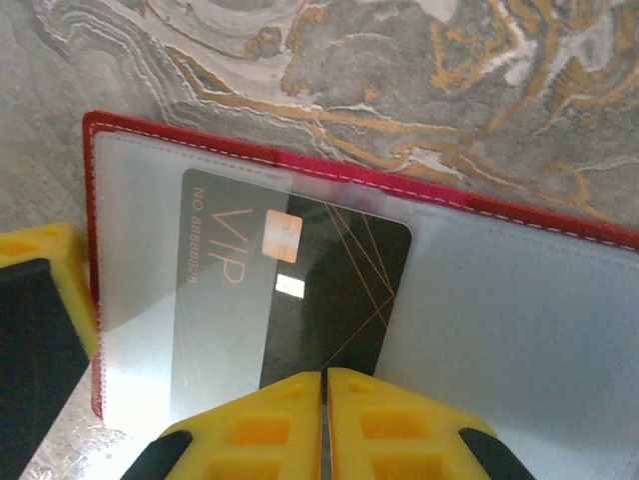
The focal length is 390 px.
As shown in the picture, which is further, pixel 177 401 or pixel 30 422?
pixel 177 401

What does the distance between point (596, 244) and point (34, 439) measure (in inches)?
5.34

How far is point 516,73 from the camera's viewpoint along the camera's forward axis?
0.072m

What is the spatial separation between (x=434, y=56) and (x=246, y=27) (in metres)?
0.044

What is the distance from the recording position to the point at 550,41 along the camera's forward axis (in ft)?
0.225

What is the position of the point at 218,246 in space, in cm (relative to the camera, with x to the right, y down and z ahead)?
(-2.7, 0.2, 10.3)

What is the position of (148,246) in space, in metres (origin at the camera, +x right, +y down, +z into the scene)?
(-0.049, 0.002, 0.111)

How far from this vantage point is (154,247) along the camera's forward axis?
0.363 ft

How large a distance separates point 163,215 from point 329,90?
0.056 m

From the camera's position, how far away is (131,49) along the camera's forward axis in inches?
4.02

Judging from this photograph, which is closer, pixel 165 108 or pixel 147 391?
pixel 165 108

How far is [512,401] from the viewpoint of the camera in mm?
86

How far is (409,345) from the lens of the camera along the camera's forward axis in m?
0.091

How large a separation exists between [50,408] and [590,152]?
136 mm

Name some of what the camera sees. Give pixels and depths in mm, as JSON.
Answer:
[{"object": "black credit card", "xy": [334, 289], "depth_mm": 94}, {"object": "red card holder", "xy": [300, 172], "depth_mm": 91}]

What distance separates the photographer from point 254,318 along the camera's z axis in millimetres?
105

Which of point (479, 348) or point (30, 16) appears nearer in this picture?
point (479, 348)

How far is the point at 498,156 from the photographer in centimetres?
7.6
